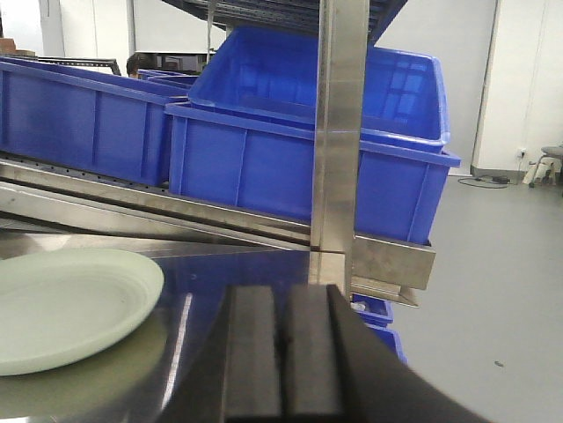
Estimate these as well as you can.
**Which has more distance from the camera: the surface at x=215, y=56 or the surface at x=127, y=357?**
the surface at x=215, y=56

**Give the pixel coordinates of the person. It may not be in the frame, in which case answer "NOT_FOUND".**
NOT_FOUND

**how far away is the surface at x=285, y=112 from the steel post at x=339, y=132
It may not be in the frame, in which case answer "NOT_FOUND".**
35.3 centimetres

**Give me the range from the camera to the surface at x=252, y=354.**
8.9 centimetres

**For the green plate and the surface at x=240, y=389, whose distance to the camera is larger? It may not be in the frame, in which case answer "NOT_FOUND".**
the green plate

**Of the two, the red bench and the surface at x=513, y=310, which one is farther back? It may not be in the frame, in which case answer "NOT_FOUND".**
NOT_FOUND

